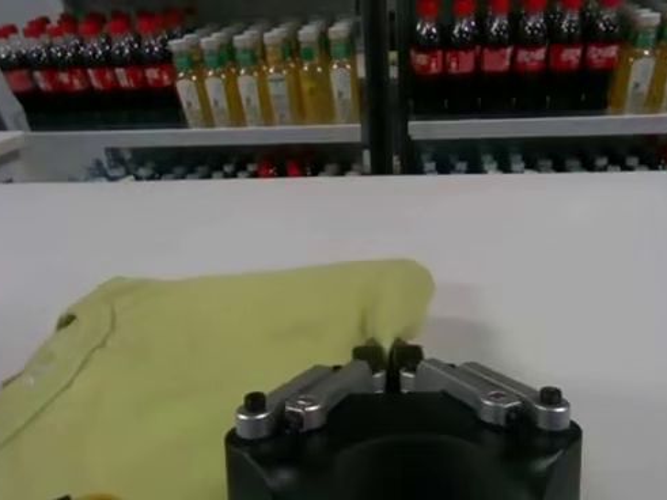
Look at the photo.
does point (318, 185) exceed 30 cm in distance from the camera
Yes

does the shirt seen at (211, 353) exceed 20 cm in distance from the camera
Yes

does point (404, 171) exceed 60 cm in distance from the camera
Yes

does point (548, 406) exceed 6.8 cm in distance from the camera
Yes

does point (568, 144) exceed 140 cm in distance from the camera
No

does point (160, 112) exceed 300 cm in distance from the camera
No

